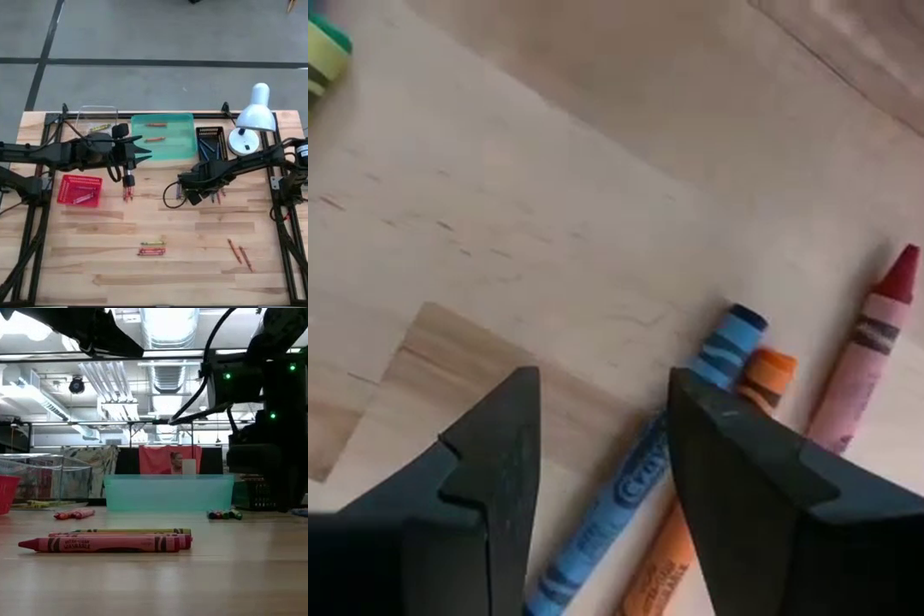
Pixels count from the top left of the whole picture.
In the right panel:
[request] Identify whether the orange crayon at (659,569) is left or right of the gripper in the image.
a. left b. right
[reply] b.
